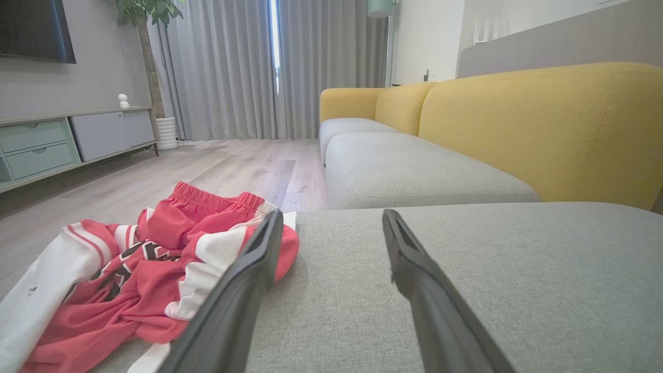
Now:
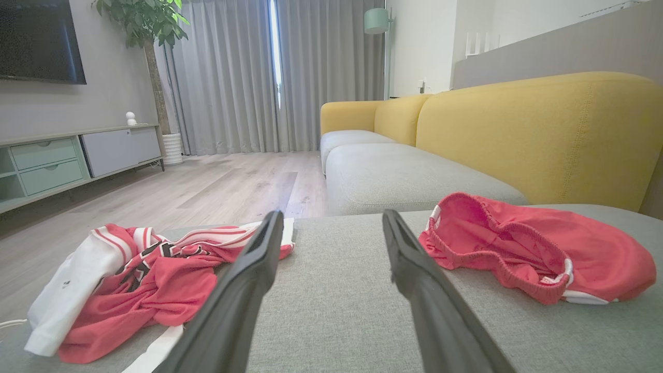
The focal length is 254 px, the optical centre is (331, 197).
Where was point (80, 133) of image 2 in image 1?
[69, 115]
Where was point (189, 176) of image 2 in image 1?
[184, 162]
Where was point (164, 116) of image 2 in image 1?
[158, 99]
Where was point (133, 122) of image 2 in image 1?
[126, 104]
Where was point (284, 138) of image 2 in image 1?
[282, 125]
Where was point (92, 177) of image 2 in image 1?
[83, 161]
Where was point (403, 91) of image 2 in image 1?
[405, 78]
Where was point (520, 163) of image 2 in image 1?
[532, 157]
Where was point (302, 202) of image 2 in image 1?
[300, 191]
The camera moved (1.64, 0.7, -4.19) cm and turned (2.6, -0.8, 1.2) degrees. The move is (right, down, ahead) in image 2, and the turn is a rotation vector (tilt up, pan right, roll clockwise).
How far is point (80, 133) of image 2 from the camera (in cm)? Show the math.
In image 1: (69, 115)
Lens distortion: too large to triangulate
Depth by eye ≈ 168.1 cm
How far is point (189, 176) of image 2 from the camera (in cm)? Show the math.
In image 1: (184, 162)
Lens distortion: small
Corrected for the turn = (184, 162) rotated by (-2.6, 0.8, -1.2) degrees = (189, 177)
Shift in y = 177 − 176 = 1 px, too small to triangulate
Depth by eye ≈ 243.2 cm
